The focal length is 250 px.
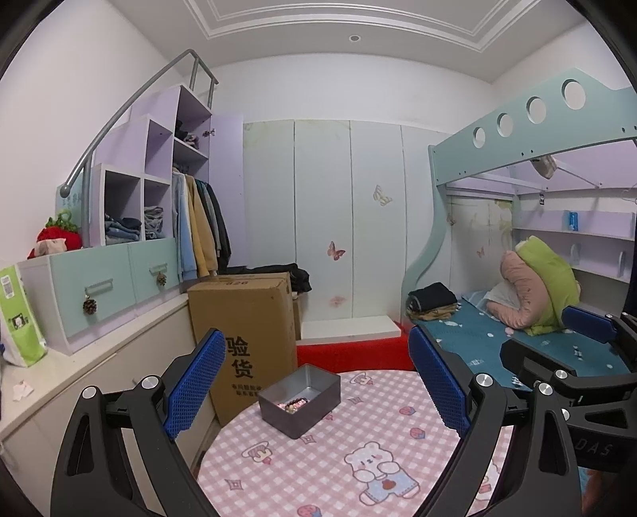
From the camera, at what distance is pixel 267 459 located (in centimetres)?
30.5

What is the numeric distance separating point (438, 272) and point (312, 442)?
67.41 inches

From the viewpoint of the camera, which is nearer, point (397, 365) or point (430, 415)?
point (430, 415)

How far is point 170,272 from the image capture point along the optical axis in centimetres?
104.7

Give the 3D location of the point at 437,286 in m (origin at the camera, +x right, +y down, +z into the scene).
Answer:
(0.868, 0.151, 1.588)

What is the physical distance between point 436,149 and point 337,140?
739mm

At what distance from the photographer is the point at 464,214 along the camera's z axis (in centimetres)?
167.8

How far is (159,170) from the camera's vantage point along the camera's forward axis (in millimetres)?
1038

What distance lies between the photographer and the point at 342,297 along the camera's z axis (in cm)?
176.7

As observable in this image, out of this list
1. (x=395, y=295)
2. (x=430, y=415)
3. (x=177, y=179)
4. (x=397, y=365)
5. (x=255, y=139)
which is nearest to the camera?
(x=430, y=415)

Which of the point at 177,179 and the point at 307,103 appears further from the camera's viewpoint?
the point at 307,103

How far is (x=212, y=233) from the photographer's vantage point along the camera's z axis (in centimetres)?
136.1

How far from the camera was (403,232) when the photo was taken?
5.588ft

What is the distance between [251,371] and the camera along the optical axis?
1.059 m

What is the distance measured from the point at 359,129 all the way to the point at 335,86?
42.6 centimetres

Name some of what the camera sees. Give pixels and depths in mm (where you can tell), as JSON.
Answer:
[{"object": "tall cardboard carton", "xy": [247, 318], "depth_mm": 1012}, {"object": "counter", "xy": [80, 358]}, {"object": "beaded bracelet", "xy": [293, 405]}, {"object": "pink checked cloth", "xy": [318, 469], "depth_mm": 285}]

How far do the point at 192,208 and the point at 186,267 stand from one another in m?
0.313

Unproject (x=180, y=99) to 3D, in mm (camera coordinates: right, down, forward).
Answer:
(-827, -1027, 1096)
